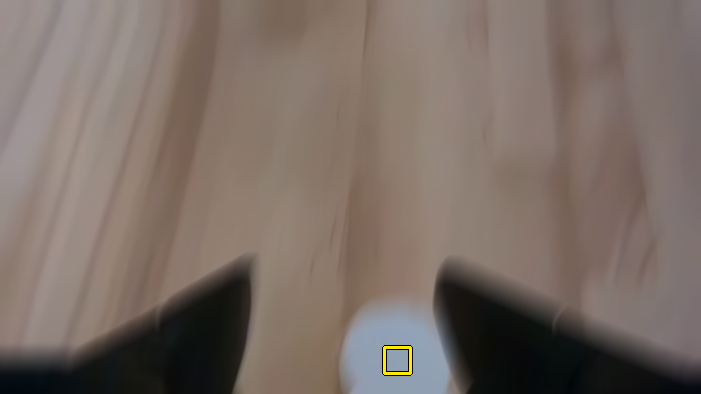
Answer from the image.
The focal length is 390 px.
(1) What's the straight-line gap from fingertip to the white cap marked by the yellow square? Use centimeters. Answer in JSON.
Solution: {"result_cm": 7}
